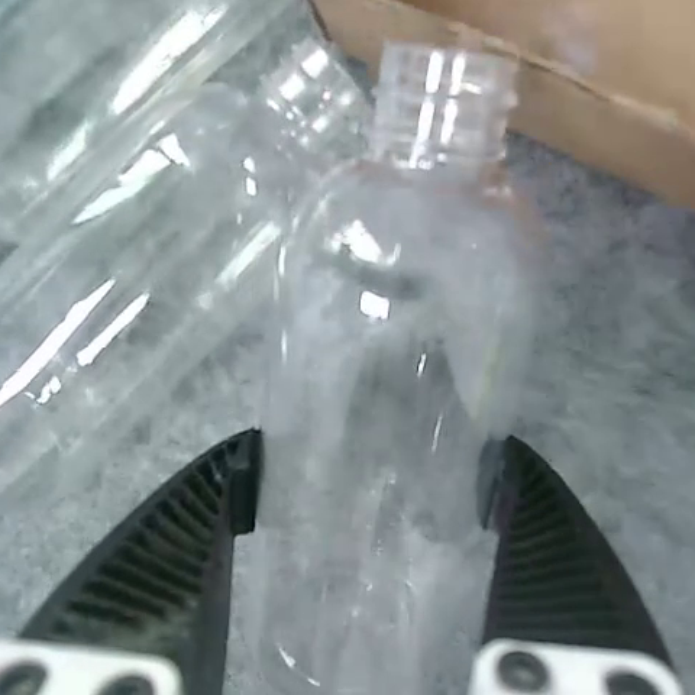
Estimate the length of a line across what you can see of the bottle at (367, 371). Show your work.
Physical size ≈ 5.7 cm
Endpoints: (271, 362), (519, 386)
Size in pixels = √((519 − 271)² + (386 − 362)²) = 249 px
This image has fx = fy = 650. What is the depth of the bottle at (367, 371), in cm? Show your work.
Distance from the camera = focal length × physical size / size in pixels = 650 × 5.7 / 249 = 14.9 cm
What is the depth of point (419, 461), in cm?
14.5
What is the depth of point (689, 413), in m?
0.15
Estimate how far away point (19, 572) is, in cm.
17.8
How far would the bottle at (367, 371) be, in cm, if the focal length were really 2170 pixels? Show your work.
Distance from the camera = focal length × physical size / size in pixels = 2170 × 5.7 / 249 = 49.7 cm
